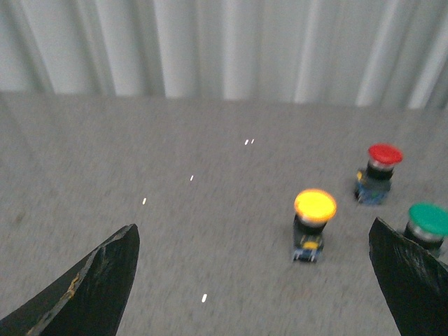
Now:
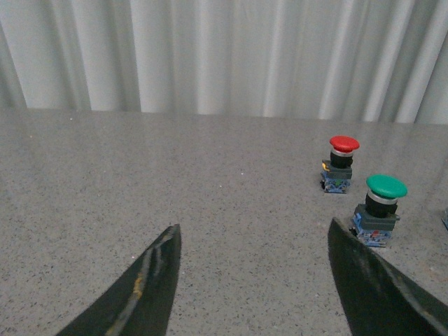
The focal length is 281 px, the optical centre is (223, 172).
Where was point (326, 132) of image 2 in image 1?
[364, 123]
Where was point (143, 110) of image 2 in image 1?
[167, 95]
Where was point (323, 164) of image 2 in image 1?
[359, 173]
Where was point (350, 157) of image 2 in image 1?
[390, 170]
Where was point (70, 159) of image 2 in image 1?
[95, 156]
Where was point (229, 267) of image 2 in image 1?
[252, 294]
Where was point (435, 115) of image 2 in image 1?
out of view
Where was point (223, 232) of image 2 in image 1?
[246, 251]
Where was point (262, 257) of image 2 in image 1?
[286, 283]
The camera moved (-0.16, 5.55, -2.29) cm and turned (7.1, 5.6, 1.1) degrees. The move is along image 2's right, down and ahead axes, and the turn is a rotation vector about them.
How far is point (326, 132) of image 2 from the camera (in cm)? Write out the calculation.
Same point in image 1: (364, 123)
Lens distortion: small
Without the rotation = (364, 123) rotated by (-7.1, -5.6, -1.1) degrees = (329, 157)
Parallax in y = 157 − 132 = 25 px
Pixels from centre = 157 − 172 = -15 px
Depth = (focal length × move down − pixels from centre × move ahead) ÷ parallax = (281 × 5.55 − (-15) × (-2.29)) ÷ 25 = (1559.55 − 34.35) ÷ 25 = 1525.2 ÷ 25 = 61.0 cm
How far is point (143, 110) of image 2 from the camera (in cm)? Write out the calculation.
Same point in image 1: (167, 95)
Lens distortion: small
Without the rotation = (167, 95) rotated by (-7.1, -5.6, -1.1) degrees = (138, 131)
Parallax in y = 131 − 110 = 21 px
Pixels from centre = 131 − 172 = -41 px
Depth = (focal length × move down − pixels from centre × move ahead) ÷ parallax = (281 × 5.55 − (-41) × (-2.29)) ÷ 21 = (1559.55 − 93.89) ÷ 21 = 1465.66 ÷ 21 = 69.8 cm
